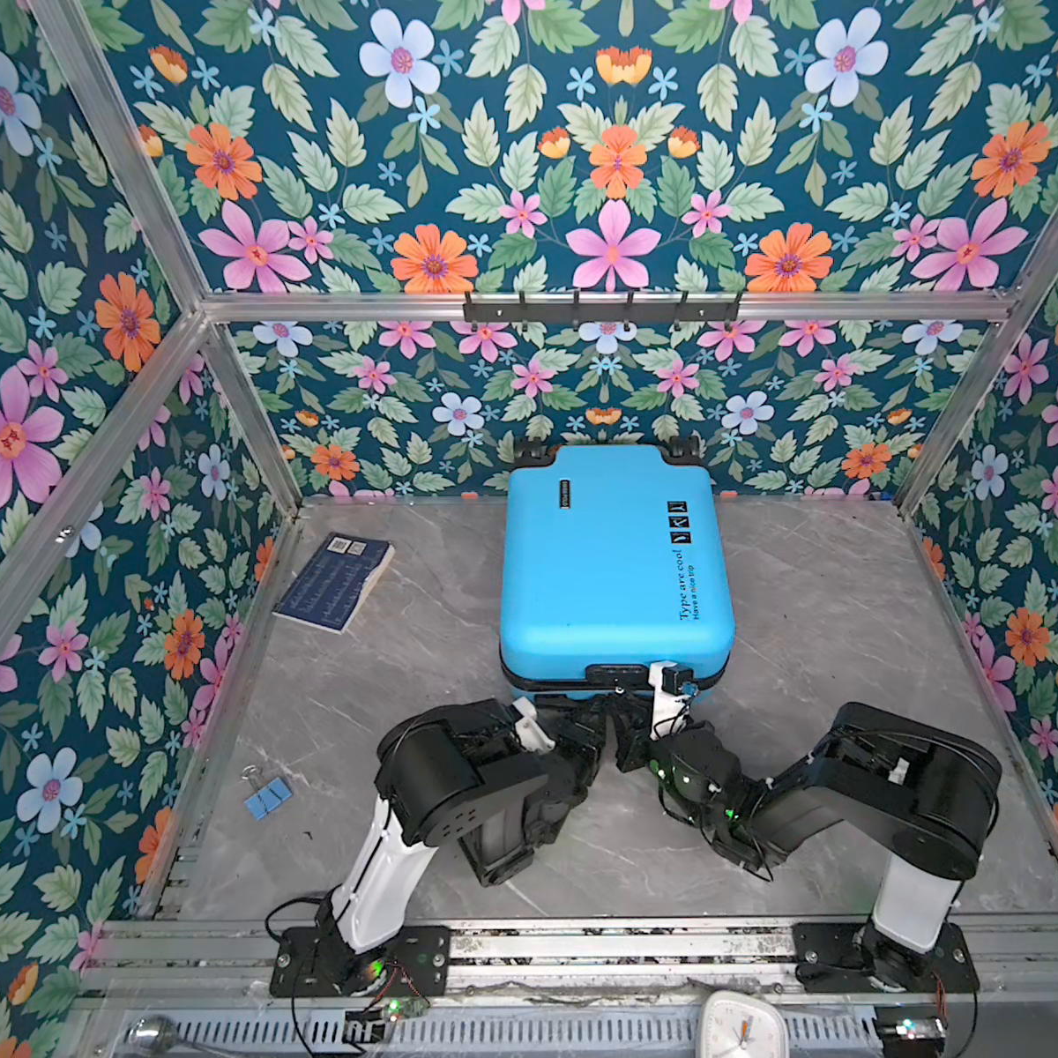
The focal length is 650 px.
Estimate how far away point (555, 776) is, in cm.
71.9
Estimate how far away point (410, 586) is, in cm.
110.4
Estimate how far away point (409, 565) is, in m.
1.14
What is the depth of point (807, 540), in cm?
116.7
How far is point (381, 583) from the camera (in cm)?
110.5
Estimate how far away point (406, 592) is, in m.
1.10
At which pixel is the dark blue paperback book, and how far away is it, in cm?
(325, 595), 107.5 cm
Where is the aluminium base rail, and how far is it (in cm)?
(544, 961), 76.2 cm
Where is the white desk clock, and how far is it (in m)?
(735, 1023), 0.686 m
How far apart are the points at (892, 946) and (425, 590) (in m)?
0.80
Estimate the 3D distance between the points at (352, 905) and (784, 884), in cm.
52.2
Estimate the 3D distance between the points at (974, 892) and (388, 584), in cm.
94.3
